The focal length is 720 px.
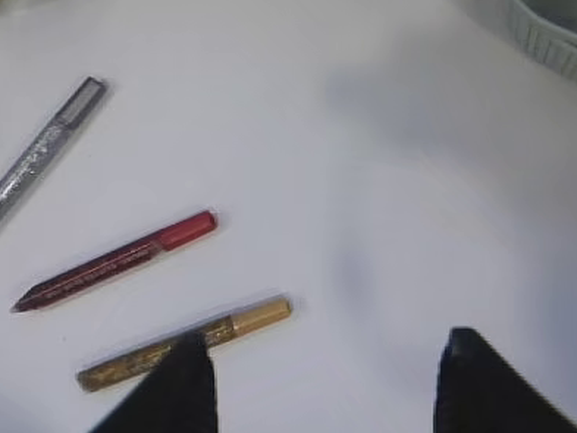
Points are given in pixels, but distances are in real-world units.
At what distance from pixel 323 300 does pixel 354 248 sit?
34mm

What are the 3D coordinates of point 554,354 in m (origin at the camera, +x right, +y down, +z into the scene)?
(0.143, 0.074, 0.383)

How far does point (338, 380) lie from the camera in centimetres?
40.6

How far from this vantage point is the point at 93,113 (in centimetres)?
44.9

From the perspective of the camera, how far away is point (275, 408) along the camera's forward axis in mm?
412

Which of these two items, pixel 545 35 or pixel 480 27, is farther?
pixel 480 27

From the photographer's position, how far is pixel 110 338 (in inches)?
17.16

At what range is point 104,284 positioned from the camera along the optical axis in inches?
17.30

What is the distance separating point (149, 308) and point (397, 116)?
184mm

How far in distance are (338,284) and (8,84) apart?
243mm

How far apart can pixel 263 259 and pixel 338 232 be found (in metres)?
0.046

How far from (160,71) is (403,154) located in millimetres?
157

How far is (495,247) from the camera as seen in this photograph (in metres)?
0.394

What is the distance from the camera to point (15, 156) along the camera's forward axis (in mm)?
458

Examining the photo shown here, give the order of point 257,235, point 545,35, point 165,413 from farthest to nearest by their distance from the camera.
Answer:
point 257,235, point 545,35, point 165,413

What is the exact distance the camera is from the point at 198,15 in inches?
17.33

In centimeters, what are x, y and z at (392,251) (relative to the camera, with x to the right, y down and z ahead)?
(5.9, 2.0, 40.5)

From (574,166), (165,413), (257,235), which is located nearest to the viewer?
(165,413)

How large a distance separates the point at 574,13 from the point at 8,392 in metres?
0.395

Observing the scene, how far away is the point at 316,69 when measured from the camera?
42.2 cm

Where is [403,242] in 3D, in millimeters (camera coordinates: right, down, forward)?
(65, 15, 405)

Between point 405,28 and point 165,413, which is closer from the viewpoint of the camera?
point 165,413

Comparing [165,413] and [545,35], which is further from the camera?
[545,35]
